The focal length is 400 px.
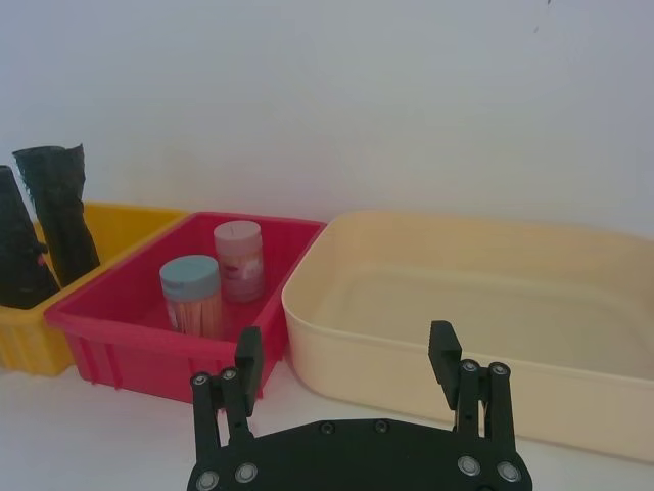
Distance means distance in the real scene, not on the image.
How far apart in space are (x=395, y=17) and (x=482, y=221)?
0.792 ft

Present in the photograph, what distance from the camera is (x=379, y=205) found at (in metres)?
0.518

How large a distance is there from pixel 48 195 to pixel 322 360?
0.318 meters

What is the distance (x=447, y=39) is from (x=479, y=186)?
0.164 metres

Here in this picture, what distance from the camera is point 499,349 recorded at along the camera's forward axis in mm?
368

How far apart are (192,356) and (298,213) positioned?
1.003ft

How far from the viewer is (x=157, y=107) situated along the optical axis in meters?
0.556

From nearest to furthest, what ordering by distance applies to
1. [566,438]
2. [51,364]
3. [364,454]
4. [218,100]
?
[364,454], [566,438], [51,364], [218,100]

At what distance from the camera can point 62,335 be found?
34.7cm

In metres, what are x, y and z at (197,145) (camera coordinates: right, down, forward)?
(-0.184, -0.140, 0.563)

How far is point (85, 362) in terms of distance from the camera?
33.7 centimetres

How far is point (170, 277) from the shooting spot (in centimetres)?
32.8

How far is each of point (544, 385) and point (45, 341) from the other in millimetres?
381

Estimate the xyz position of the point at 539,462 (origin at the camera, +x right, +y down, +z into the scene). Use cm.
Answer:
(13.9, 14.4, 26.4)

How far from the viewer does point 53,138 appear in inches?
24.39

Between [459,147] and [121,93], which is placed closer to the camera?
[459,147]

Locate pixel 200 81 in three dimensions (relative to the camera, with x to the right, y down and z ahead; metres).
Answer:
(-0.167, -0.214, 0.520)

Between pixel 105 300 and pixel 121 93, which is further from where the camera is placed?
pixel 121 93

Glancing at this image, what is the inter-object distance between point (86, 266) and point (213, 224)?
0.148 m

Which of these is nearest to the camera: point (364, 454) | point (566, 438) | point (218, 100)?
point (364, 454)

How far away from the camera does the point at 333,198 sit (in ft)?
1.757

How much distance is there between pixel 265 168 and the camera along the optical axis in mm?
547

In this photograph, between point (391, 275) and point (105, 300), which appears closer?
point (105, 300)
